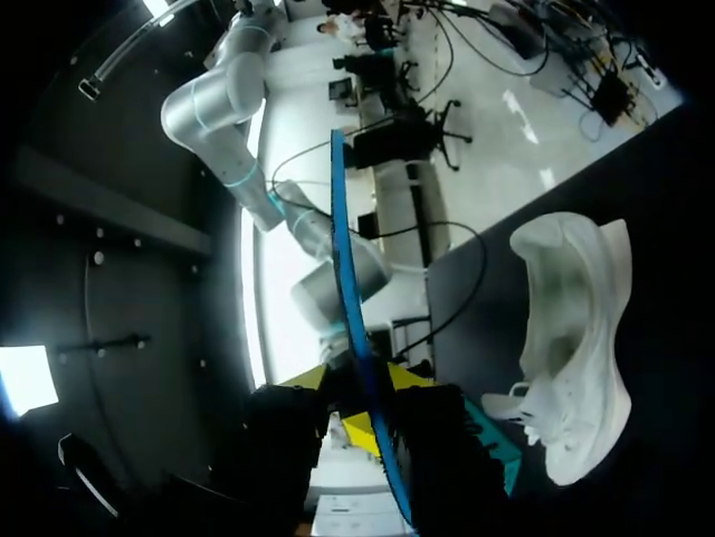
Input: the point at (493, 386) further from lens than the point at (240, 331)
Output: No.
Input: Camera distance of the point at (439, 107) (m)?
Output: About 1.87 meters.
Input: How far is the point at (507, 336) from where the picture was taken (m)?
Output: About 0.34 meters.
